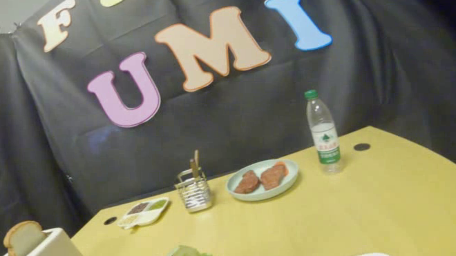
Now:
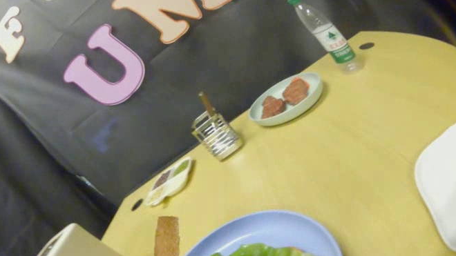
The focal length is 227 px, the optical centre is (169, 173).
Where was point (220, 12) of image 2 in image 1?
[246, 74]
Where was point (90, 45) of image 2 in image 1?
[121, 66]
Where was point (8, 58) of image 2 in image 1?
[46, 48]
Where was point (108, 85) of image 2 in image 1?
[123, 108]
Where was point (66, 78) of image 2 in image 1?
[89, 87]
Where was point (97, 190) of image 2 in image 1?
[79, 194]
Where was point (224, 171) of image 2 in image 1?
[188, 222]
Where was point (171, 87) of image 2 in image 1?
[176, 130]
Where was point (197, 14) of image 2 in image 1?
[225, 71]
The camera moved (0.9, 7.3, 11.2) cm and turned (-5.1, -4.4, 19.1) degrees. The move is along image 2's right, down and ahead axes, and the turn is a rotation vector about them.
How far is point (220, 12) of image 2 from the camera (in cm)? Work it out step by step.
Same point in image 1: (246, 74)
Lens distortion: too large to triangulate
Depth: about 60.2 cm
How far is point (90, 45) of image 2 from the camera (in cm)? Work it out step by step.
Same point in image 1: (121, 66)
Lens distortion: too large to triangulate
Depth: about 77.6 cm
